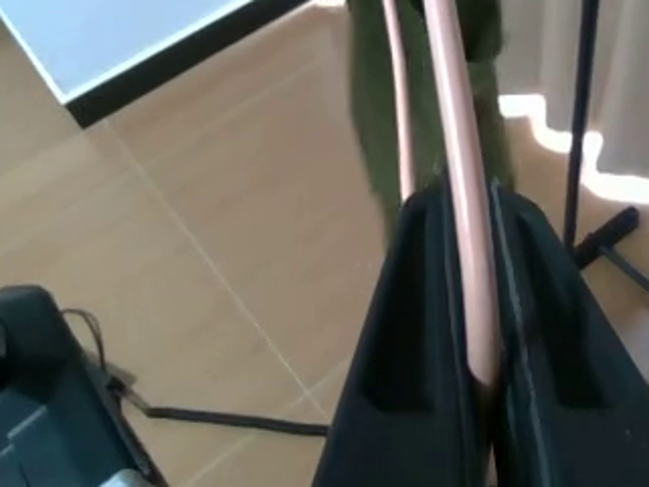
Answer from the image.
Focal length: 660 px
Measured from the camera, is pixel x=292, y=75 farther than pixel x=249, y=251?
yes

depth from camera for pixel x=219, y=128
around 167 centimeters

What is the depth value of pixel x=247, y=245?
around 144 centimeters

what depth is pixel x=625, y=285 at
around 113 centimeters

From this vantage point, how far off is pixel x=110, y=197?
around 165 centimeters

How much distance separates the camera from pixel x=69, y=81?
around 184 centimeters

